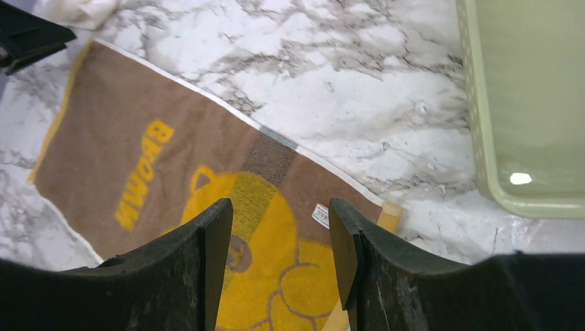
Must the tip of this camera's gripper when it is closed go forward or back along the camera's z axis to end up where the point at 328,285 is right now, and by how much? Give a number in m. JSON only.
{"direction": "forward", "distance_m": 0.116}

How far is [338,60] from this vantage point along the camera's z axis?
29.0 cm

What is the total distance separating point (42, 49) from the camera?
1.178 ft

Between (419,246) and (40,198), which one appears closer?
(419,246)

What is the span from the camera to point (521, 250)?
21.7 cm

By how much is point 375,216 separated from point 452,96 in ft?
0.391

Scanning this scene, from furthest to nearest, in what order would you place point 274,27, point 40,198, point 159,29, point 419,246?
point 40,198 → point 159,29 → point 274,27 → point 419,246

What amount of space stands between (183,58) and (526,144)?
364 mm

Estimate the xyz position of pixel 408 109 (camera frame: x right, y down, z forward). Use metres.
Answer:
(0.099, -0.050, 0.260)

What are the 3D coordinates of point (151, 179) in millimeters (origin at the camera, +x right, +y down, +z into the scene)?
(-174, 15, 361)

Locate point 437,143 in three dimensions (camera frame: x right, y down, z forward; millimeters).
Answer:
(119, -20, 248)

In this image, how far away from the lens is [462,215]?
0.234 meters

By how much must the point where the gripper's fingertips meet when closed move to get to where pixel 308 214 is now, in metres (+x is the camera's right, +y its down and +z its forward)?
(0.020, 0.026, 0.132)

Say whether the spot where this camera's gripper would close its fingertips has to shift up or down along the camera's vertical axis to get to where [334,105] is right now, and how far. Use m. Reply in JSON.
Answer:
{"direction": "up", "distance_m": 0.077}

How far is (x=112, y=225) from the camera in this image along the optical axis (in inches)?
14.85

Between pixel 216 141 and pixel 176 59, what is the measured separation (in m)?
0.129

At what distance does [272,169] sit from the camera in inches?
11.85

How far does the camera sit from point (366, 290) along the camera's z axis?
8.2 centimetres

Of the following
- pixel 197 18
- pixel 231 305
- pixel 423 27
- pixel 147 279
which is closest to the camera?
pixel 147 279

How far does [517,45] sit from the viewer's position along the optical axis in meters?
0.233

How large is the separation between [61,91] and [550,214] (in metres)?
0.595

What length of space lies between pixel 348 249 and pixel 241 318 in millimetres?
235

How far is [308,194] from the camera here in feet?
0.932

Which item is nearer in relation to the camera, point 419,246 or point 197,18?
point 419,246

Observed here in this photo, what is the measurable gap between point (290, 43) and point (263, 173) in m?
0.139

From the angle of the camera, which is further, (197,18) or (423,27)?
(197,18)

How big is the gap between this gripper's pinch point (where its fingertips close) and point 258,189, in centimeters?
15.7
